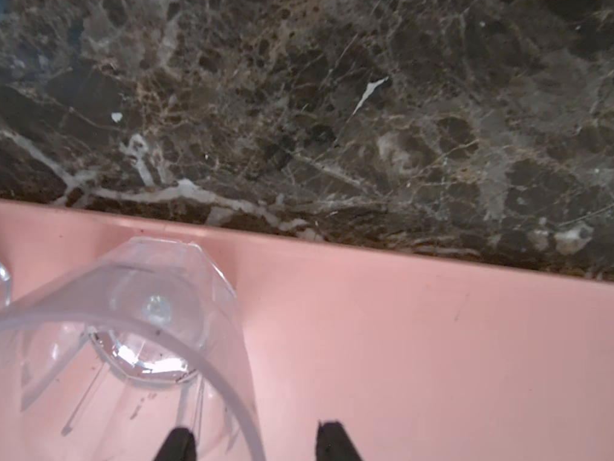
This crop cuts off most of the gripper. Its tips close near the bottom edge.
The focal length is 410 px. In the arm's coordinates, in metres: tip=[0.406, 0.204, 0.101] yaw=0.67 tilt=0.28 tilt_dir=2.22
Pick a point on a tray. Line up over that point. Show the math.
Tray: at (509, 386)
Spot straight below the gripper: (251, 301)
Gap right in the image ~ 0.118 m
Gap up in the image ~ -0.041 m
Image right, in the arm's axes = (cos(yaw), sin(yaw)) = (cos(0.67), sin(0.67)) = (0.784, 0.621)
Image up, in the arm's axes = (-sin(yaw), cos(yaw)) = (-0.621, 0.784)
Move = gap right * image right + gap up * image up = 0.118 * (0.784, 0.621) + (-0.041) * (-0.621, 0.784) = (0.118, 0.041) m
New position = tip + move = (0.406, 0.204) + (0.118, 0.041) = (0.524, 0.245) m
Distance to move = sqrt(0.118**2 + 0.041**2) = 0.125 m
Lined up before the move (within 0.02 m)? 0.125 >= 0.02, so no
